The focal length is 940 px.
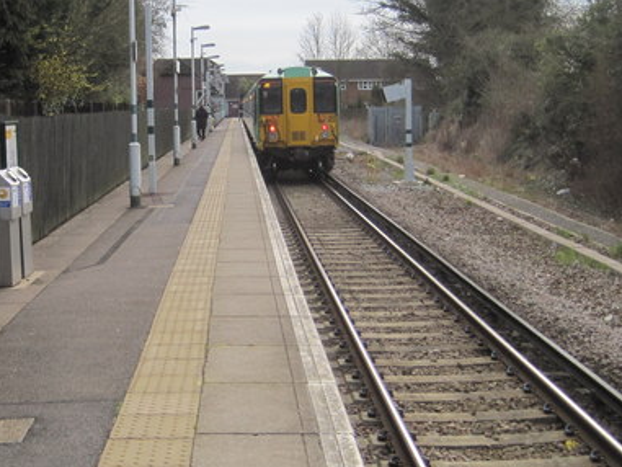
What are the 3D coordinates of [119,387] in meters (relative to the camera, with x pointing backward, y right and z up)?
(-6.71, -1.37, -1.11)

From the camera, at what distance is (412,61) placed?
5073cm

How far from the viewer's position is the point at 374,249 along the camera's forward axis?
15.0 metres

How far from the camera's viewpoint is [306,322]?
8.90 m

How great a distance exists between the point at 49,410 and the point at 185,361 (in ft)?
4.84

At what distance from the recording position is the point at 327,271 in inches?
509

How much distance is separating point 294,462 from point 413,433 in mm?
1423

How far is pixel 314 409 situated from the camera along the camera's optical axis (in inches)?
247

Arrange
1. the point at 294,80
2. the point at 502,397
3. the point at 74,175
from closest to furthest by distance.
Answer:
the point at 502,397, the point at 74,175, the point at 294,80

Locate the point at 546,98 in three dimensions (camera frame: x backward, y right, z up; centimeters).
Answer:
(-2727, 673, 386)

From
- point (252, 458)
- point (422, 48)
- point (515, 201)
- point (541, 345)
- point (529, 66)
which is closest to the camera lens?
point (252, 458)

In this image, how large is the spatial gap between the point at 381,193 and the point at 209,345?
53.9 ft

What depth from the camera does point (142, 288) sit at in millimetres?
10580

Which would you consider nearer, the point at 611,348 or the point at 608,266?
the point at 611,348

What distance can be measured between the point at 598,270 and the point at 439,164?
21.7m

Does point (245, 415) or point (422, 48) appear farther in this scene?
point (422, 48)

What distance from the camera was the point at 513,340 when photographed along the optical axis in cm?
902

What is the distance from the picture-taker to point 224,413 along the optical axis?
617 centimetres

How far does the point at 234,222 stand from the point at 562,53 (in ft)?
42.6

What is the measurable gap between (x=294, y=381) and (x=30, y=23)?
67.8 ft

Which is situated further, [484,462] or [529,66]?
[529,66]

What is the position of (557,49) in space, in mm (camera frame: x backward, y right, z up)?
(-26545, 6865, 5117)

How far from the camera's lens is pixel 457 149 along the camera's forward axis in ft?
126
